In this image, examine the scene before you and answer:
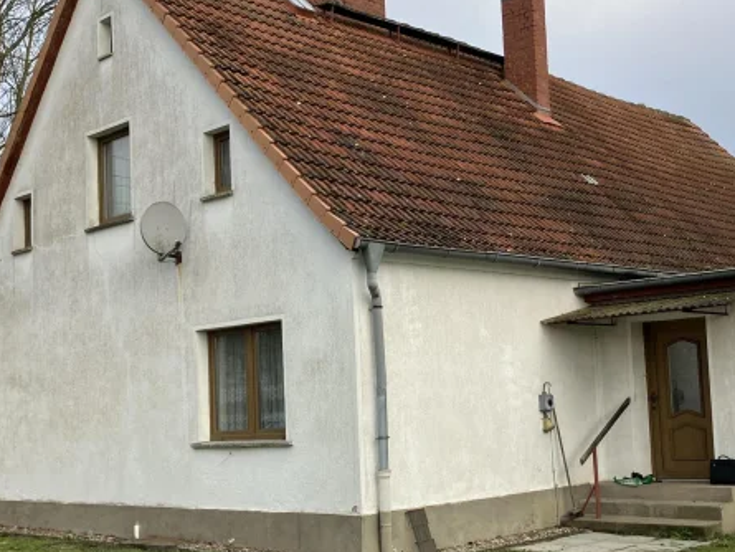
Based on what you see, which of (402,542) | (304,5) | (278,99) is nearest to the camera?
(402,542)

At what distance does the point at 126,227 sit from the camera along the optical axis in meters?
13.9

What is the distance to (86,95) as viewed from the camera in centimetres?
1478

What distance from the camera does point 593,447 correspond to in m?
12.8

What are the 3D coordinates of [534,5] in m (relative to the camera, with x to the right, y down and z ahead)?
(2.86, -4.61, 18.60)

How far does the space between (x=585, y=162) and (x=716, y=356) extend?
5027mm

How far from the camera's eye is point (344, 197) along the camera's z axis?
1132 centimetres

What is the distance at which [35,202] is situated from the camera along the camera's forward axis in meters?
15.7

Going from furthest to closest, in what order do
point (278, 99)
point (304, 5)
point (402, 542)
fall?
point (304, 5) → point (278, 99) → point (402, 542)

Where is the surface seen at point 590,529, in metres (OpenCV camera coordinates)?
(2.61, 2.97, 12.46)

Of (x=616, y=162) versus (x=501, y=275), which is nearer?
(x=501, y=275)

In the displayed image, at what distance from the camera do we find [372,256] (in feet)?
35.1

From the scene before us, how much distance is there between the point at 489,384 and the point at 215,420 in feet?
10.6

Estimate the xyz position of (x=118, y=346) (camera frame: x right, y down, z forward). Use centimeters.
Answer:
(-316, 90, 1389)

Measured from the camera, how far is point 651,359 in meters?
13.7

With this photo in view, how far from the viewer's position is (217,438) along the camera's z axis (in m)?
12.6

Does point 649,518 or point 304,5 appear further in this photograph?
point 304,5

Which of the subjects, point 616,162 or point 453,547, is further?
point 616,162

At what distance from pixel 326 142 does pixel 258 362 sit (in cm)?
260

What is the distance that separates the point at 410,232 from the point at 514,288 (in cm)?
186

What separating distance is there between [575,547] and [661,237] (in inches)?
238

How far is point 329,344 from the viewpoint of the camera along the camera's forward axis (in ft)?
36.3

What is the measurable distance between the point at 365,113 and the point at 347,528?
5.48 meters
